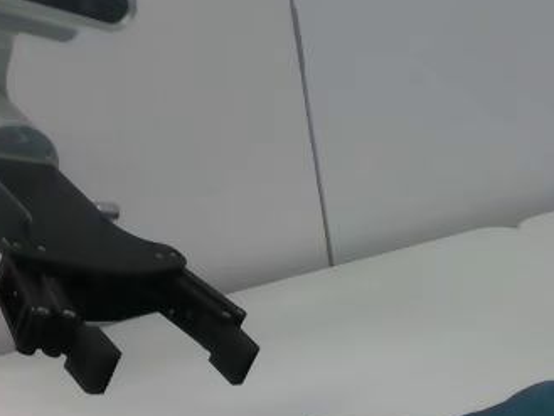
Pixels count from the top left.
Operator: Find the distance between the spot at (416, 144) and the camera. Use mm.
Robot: 893
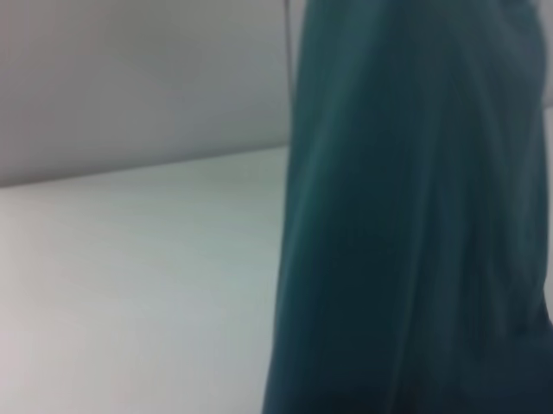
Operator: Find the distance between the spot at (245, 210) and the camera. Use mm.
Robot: 523
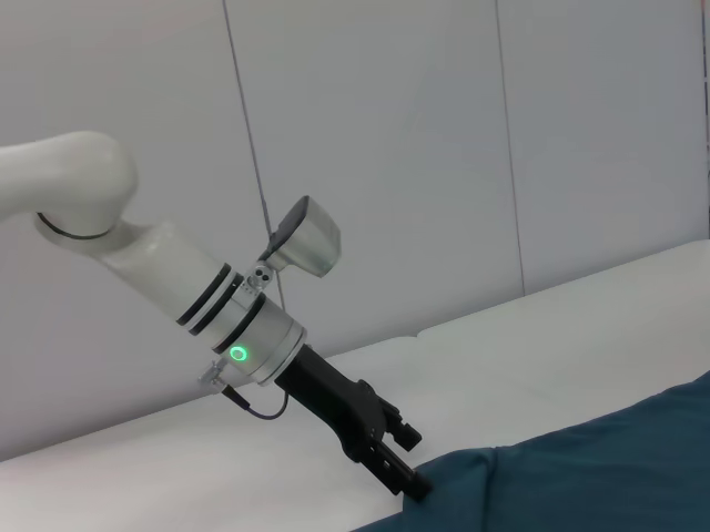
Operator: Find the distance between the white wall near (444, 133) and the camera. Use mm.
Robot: 898
